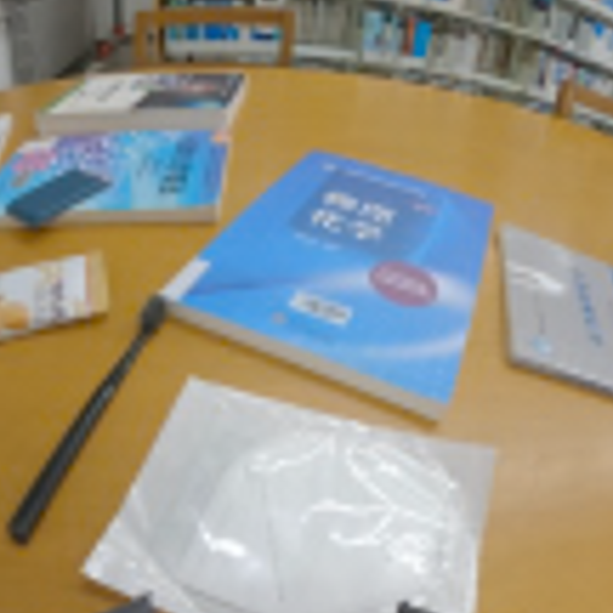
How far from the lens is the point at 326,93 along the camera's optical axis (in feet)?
2.440

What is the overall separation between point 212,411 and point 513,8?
2824mm

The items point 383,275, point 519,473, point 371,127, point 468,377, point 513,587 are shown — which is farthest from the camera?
point 371,127

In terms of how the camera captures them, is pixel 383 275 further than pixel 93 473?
Yes

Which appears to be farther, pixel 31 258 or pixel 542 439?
pixel 31 258

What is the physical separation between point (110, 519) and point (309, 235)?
0.856 ft

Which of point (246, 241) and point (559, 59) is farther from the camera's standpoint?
point (559, 59)

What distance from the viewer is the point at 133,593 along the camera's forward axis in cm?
18.7

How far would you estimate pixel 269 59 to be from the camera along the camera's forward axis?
2178 mm

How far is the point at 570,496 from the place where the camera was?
0.256 metres

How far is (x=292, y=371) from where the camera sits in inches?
11.99

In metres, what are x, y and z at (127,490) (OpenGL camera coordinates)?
(-0.092, -0.094, -0.232)

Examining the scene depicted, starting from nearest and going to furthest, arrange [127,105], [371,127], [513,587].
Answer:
1. [513,587]
2. [127,105]
3. [371,127]

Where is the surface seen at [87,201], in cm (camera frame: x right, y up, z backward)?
(-19.4, 10.1, -41.3)

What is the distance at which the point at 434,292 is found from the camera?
0.363 meters

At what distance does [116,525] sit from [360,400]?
158 mm

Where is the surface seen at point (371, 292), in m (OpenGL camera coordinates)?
(0.047, 0.011, -0.353)

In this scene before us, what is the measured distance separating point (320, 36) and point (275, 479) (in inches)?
99.28

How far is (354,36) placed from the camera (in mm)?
2190

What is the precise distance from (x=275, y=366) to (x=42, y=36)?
3294mm

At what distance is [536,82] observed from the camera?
224.5cm

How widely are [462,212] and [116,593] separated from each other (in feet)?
1.405

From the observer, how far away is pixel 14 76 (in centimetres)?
247.1
